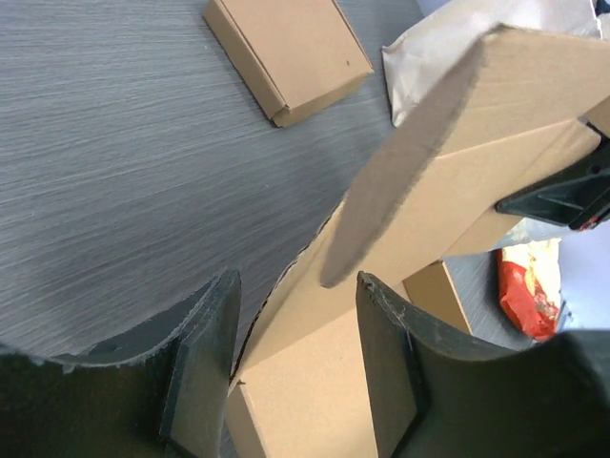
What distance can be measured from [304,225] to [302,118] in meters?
0.135

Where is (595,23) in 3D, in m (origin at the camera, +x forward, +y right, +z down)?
(0.419, 0.327, -0.234)

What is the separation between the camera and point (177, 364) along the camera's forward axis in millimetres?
71

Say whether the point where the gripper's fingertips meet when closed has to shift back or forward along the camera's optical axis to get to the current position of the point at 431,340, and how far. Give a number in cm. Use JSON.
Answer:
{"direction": "back", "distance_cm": 7.2}

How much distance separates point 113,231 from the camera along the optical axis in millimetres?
283

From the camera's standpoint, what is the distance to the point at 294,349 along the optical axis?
1.152ft

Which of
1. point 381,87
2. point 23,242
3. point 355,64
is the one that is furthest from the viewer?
point 381,87

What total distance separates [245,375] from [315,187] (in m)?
0.218

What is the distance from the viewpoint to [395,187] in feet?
0.507

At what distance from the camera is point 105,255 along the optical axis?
275 mm

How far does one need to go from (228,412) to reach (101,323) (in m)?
0.118

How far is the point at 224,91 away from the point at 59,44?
144 mm

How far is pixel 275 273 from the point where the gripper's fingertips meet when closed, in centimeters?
22.0

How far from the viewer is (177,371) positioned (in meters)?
0.071

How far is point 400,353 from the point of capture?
7.8cm

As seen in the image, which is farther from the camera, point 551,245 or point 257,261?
point 551,245

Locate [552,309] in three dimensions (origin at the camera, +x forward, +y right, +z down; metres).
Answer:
(0.680, 0.452, 0.144)

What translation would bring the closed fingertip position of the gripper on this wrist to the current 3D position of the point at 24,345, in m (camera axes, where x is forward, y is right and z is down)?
(0.083, -0.173, 0.054)

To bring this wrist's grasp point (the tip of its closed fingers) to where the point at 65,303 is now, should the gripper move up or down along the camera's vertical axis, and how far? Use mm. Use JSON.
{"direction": "down", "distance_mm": 31}

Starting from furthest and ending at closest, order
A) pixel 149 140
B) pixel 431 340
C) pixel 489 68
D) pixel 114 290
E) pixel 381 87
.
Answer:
pixel 381 87
pixel 149 140
pixel 114 290
pixel 489 68
pixel 431 340

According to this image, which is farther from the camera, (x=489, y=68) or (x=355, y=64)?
(x=355, y=64)

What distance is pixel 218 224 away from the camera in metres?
0.341

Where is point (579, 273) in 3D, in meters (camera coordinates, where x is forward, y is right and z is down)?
(0.801, 0.594, 0.092)

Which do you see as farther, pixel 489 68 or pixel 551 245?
pixel 551 245

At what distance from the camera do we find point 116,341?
0.077m

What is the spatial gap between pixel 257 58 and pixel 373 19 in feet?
1.123

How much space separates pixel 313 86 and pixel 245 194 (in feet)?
0.509
